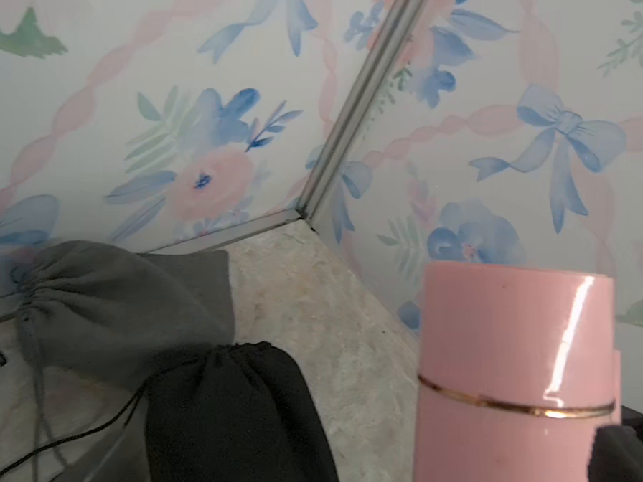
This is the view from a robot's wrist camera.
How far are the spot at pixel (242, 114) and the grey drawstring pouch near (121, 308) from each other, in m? The vector from the spot at pixel (242, 114) to the grey drawstring pouch near (121, 308) has a length of 0.264 m.
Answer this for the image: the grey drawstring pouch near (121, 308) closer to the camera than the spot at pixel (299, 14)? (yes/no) Yes
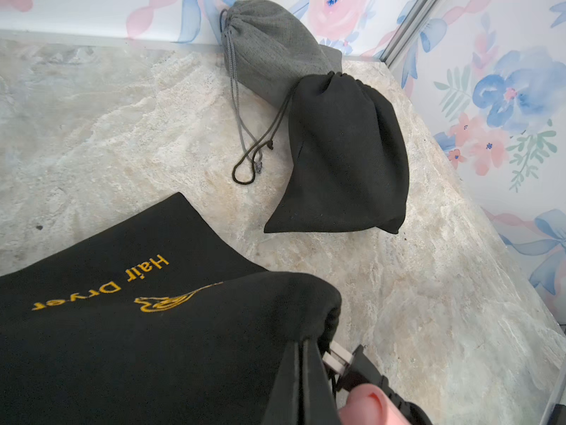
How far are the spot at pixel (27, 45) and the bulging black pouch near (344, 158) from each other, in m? The vector from the spot at pixel (27, 45) to the bulging black pouch near (344, 158) has a length of 0.387 m.
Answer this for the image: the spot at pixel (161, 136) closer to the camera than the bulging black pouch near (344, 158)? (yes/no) No
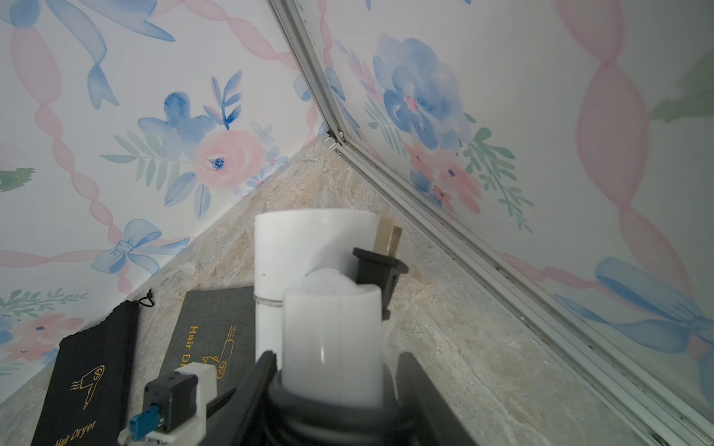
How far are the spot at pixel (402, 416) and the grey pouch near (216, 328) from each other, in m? The vector from the spot at pixel (402, 416) to the grey pouch near (216, 328) has a length of 0.481 m.
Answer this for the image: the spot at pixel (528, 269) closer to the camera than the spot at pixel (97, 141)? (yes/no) Yes
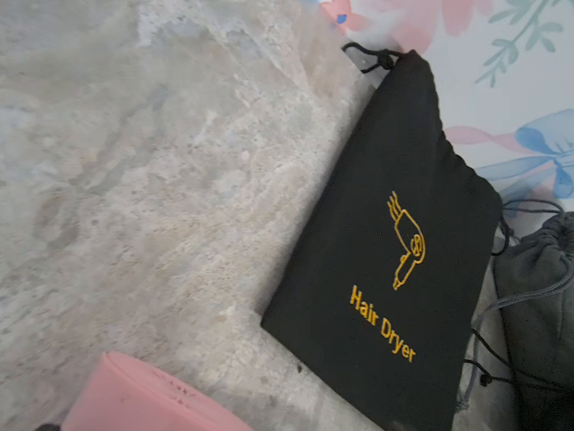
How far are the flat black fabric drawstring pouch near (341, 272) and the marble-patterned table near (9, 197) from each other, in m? The vector from the flat black fabric drawstring pouch near (341, 272) to the marble-patterned table near (9, 197) has a length of 0.194 m.
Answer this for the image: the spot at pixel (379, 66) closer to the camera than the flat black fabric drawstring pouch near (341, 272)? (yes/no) No
